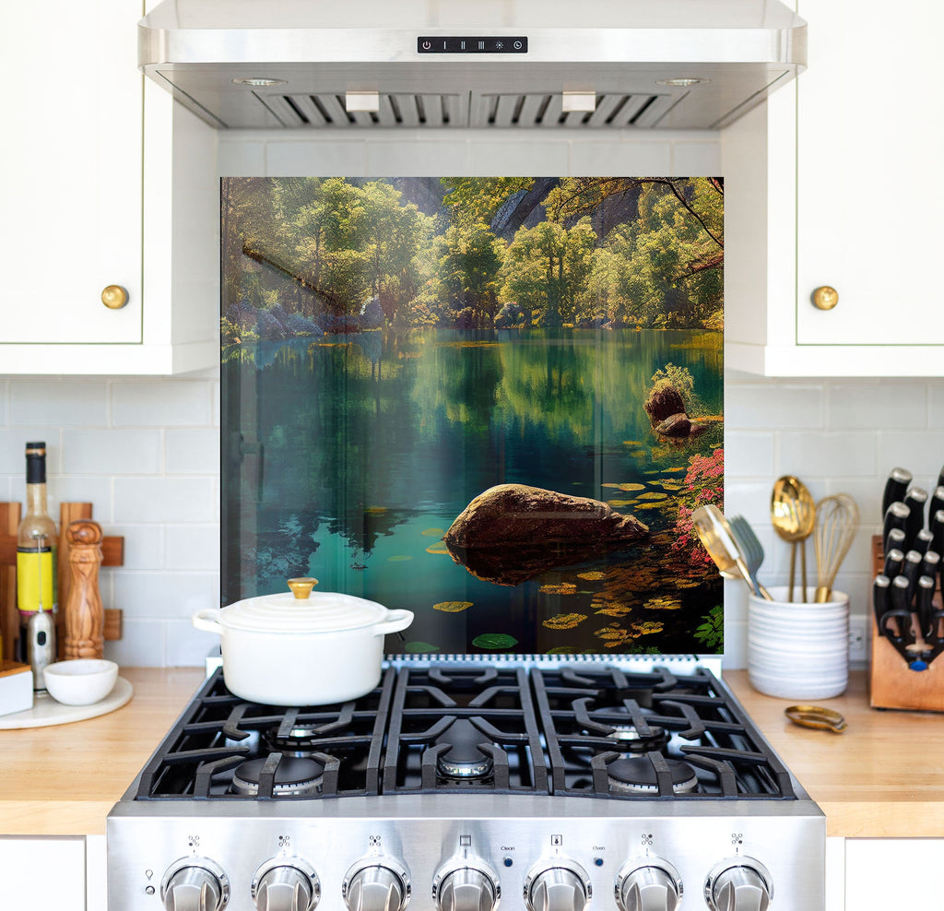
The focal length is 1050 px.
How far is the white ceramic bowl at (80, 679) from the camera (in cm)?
190.8
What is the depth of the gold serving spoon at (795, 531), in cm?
218.2
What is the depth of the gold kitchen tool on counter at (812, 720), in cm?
185.2
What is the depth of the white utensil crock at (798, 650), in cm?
199.1
